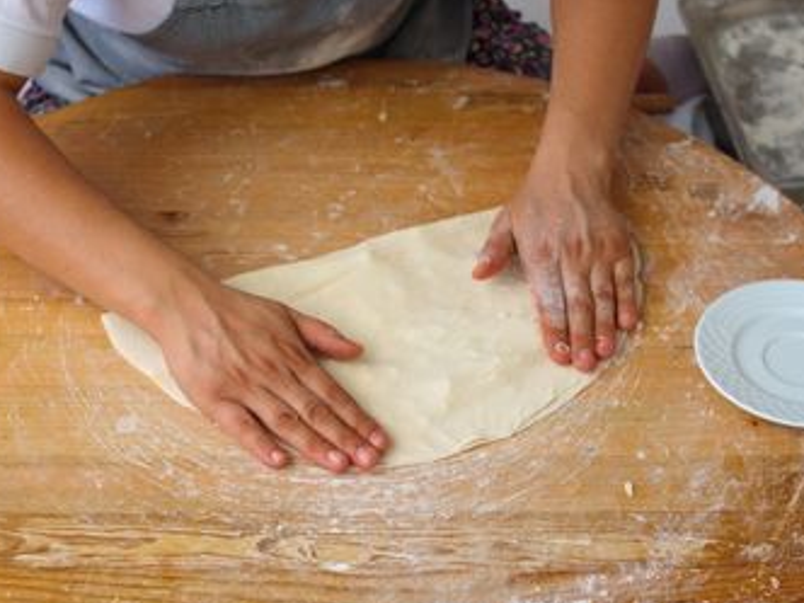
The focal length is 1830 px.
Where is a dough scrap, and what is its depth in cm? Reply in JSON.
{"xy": [412, 337], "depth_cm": 135.6}
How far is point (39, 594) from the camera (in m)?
1.20
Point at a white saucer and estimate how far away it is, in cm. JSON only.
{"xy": [802, 354], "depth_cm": 134.2}
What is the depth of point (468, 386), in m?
1.32
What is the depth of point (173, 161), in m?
1.49
